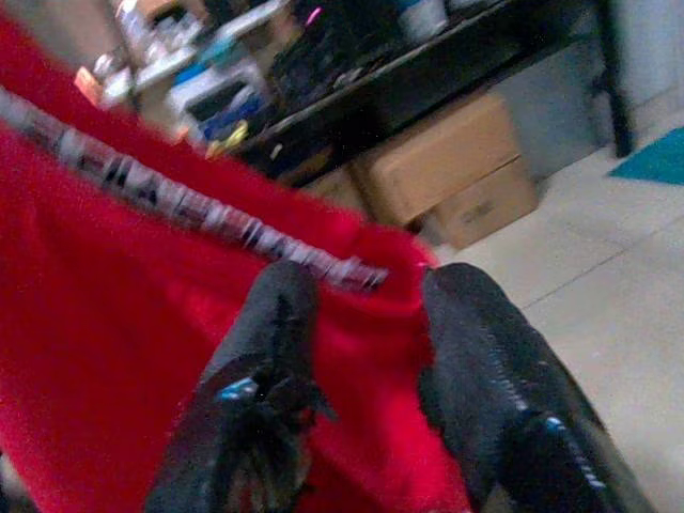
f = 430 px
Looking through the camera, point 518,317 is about 0.072 meters away.
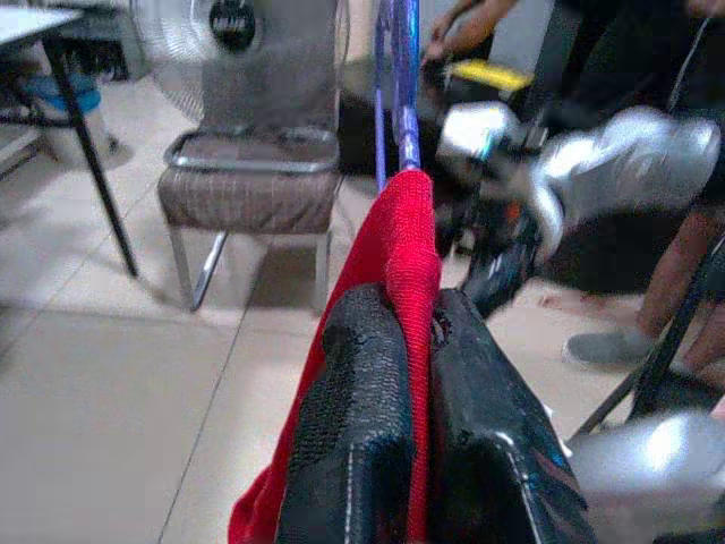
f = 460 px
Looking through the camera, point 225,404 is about 1.051 meters away.
